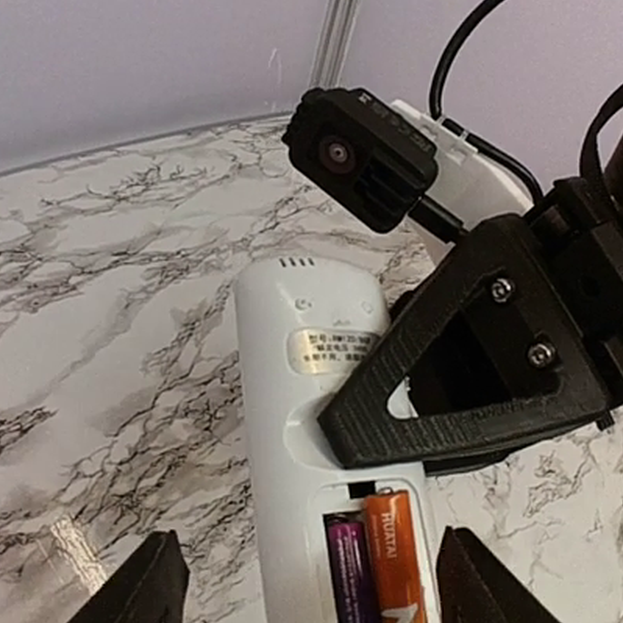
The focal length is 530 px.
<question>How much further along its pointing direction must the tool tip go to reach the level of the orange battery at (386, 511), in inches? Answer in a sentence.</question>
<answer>The along-axis distance from the fingertips to the orange battery at (386, 511) works out to 0.7 in.</answer>
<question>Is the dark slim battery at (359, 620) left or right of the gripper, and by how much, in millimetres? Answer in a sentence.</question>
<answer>The lateral move that lines the hand up with the dark slim battery at (359, 620) is 11 mm right.</answer>
